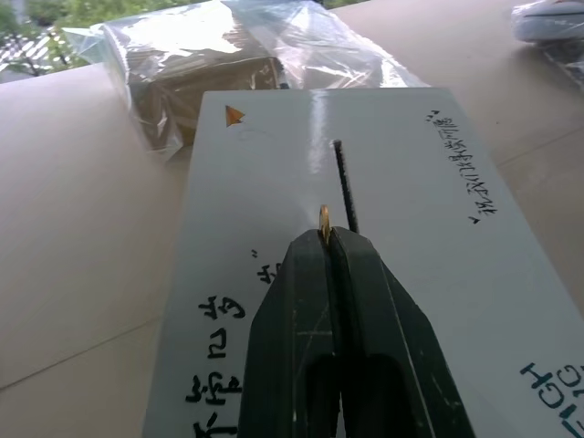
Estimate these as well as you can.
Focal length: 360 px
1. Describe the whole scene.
A dark two-fingered gripper reaches over a pale board marked with black handwriting and a small orange triangle. Behind the board is a brown item in clear plastic, all on a light-coloured surface. Some greenery is visible at the top left.
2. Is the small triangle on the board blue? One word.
Orange
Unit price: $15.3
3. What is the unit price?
$15.3
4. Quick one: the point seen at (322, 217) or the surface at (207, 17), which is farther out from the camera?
the surface at (207, 17)
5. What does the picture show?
A dark gripper is held over a pale board with black handwriting on it, resting on a light surface.
